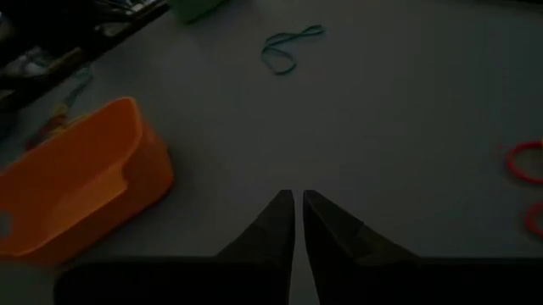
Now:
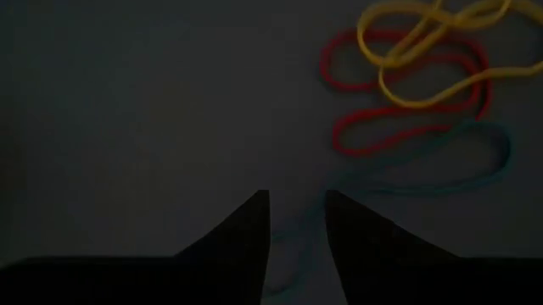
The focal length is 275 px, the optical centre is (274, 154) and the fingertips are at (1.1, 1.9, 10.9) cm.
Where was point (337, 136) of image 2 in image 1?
[529, 217]
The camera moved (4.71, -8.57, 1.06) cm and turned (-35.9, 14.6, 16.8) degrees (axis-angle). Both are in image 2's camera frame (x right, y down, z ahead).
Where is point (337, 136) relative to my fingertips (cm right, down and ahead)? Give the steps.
In image 1: (529, 217)
Lens distortion: small
Corrected for the turn = (529, 217) rotated by (35.9, -14.6, -16.8) degrees = (426, -23)
Disparity in y = -23 − 136 = -159 px
Pixels from centre = -23 − 154 = -177 px
Depth = (focal length × move down − pixels from centre × move ahead) ÷ disparity = (275 × (-8.57) − (-177) × 1.06) ÷ (-159) = (-2356.75 − (-187.62)) ÷ (-159) = -2169.13 ÷ (-159) = 13.6 cm
Right of the camera = (x − centre x) × depth ÷ focal length = (337 − 274) × 13.6 ÷ 275 = 3.1 cm
Down from the camera = (y − centre y) × depth ÷ focal length = (136 − 154) × 13.6 ÷ 275 = -0.9 cm
From the fingertips = (right, down, depth) − fingertips = (3.1, -0.9, 13.6) − (1.1, 1.9, 10.9) = (2.0, -2.8, 2.7) cm
Is that point where the fingertips would close? no
